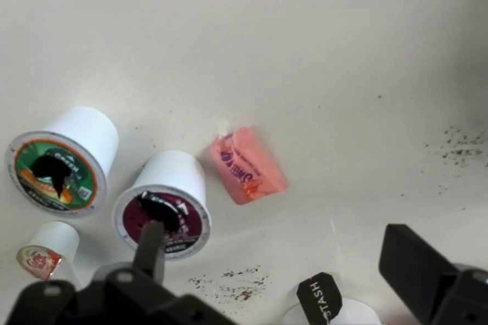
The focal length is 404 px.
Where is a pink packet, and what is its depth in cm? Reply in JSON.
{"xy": [248, 165], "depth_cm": 22.1}
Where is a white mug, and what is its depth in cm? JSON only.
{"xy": [358, 316], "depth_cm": 27.6}
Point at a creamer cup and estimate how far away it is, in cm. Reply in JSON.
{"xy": [58, 239], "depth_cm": 25.7}
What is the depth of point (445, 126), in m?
0.20
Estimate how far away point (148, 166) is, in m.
0.22
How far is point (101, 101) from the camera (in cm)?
21.7
